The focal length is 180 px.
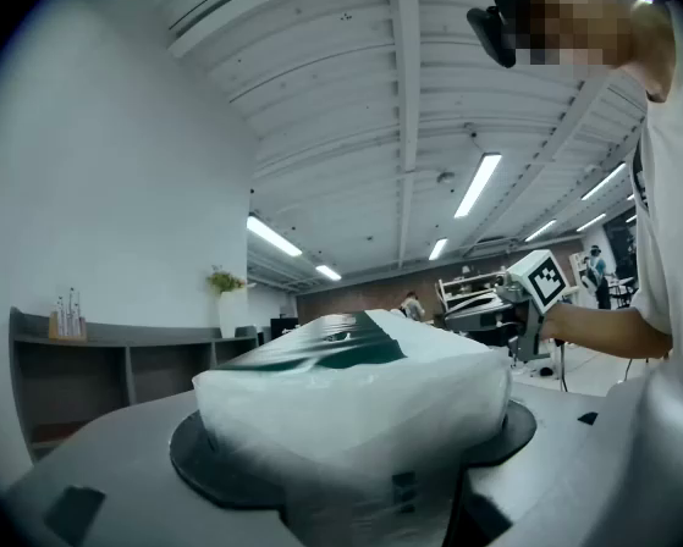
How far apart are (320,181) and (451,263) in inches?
161.80

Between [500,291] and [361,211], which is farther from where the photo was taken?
[361,211]

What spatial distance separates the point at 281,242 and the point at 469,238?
172.72 inches

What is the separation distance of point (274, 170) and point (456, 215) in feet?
8.18

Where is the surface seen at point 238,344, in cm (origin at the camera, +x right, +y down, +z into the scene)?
(-54.2, 36.7, 86.7)

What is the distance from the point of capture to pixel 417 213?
2993 mm

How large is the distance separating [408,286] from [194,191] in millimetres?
4638

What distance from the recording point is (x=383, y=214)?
2977mm

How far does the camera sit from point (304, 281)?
451.6cm

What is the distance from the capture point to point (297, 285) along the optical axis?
463.8 cm

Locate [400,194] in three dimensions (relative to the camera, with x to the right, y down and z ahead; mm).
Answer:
(822, -1137, 2460)

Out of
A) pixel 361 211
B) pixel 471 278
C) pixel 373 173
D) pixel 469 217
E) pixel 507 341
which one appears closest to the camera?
pixel 507 341

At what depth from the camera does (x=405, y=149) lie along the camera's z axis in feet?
4.94

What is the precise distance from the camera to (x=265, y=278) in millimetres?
4374

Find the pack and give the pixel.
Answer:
(352, 375)

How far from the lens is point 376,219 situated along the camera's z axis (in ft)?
10.17

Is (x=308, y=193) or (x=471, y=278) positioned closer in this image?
(x=308, y=193)

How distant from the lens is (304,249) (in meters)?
3.81
